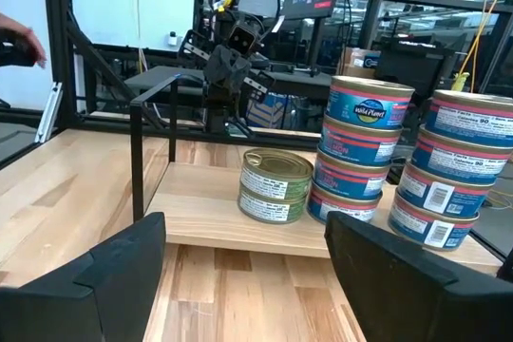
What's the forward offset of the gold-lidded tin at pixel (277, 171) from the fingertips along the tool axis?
23.2 cm.

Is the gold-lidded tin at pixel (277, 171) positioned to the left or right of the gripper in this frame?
Right.

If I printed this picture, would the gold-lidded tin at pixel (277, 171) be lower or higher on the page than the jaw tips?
Higher.

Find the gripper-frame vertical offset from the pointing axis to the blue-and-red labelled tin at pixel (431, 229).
Down: 12.4 cm.

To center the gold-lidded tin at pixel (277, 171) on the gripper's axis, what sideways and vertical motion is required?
Right: 5.3 cm, down: 6.5 cm.

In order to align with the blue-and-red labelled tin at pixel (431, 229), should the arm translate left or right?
Right.

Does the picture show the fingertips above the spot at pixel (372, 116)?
No.

